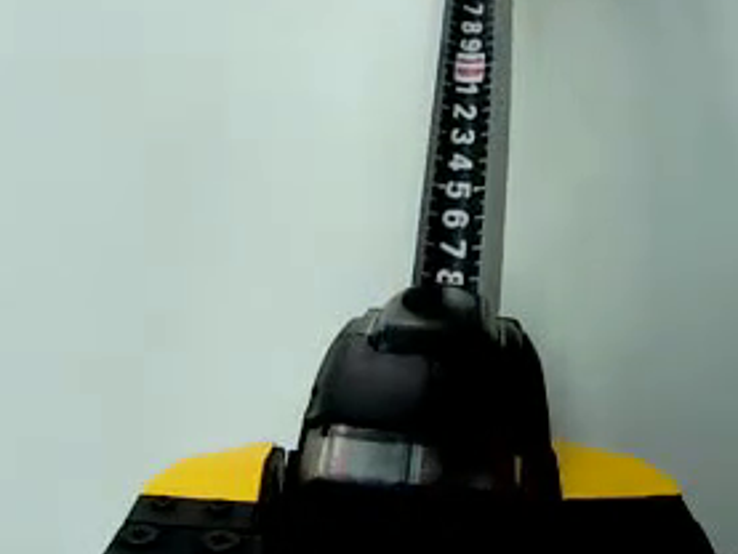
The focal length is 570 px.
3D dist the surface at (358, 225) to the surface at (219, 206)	0.054 metres
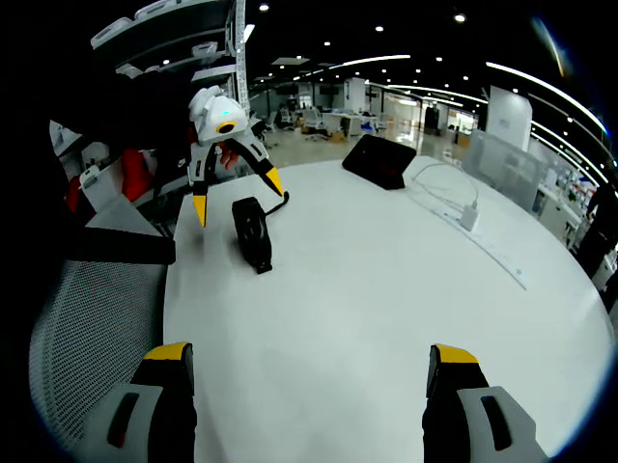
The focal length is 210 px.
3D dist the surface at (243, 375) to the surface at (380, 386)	0.145 metres
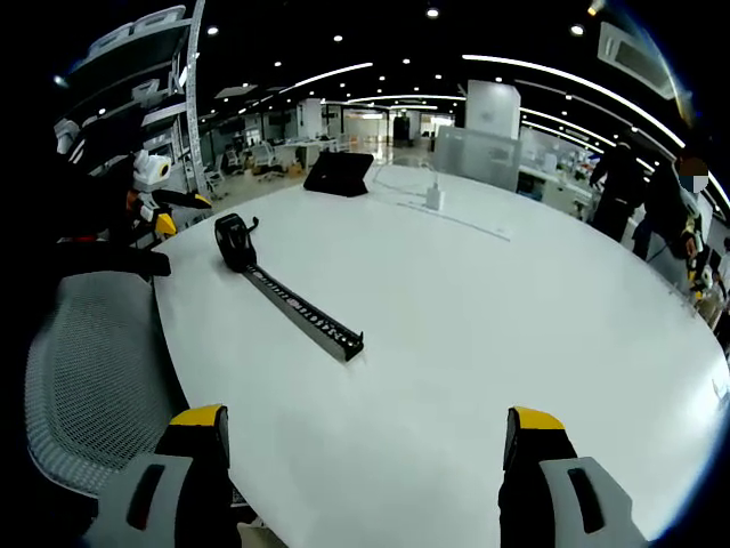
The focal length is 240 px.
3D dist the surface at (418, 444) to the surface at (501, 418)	0.082 metres
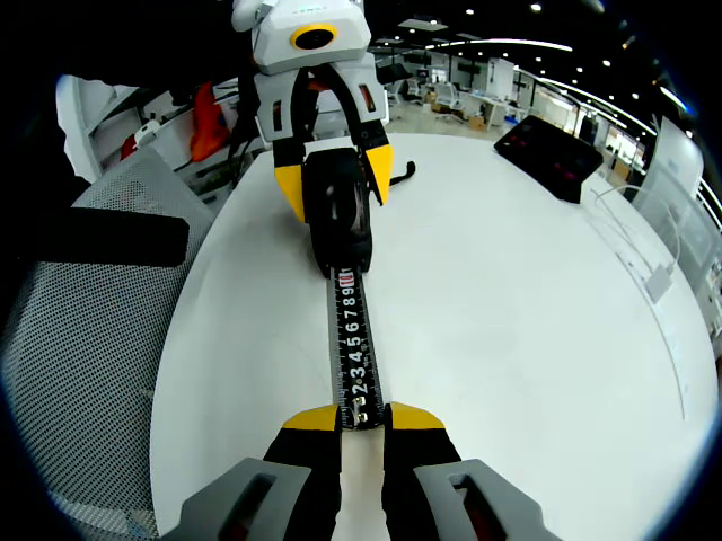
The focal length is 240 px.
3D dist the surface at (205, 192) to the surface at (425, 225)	1.479 metres
